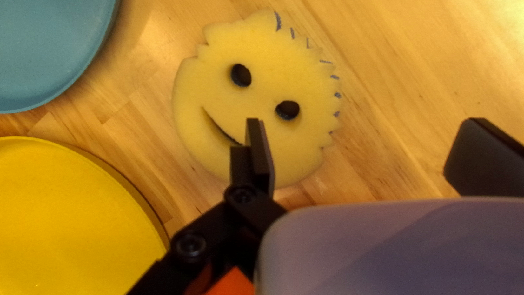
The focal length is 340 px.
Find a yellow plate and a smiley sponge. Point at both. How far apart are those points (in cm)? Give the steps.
Yellow plate: at (53, 233), depth ≈ 32.0 cm
Smiley sponge: at (256, 76), depth ≈ 20.5 cm
Difference in the image plane ≈ 22.1 cm
Depth difference = 32.0 - 20.5 = 11.5 cm
Total distance = sqrt(difference in the image plane^2 + depth difference^2) = sqrt(22.1^2 + 11.5^2) = 24.9 cm
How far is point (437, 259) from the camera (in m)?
0.07
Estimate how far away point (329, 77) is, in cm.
19.8
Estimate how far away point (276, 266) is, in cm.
6.8
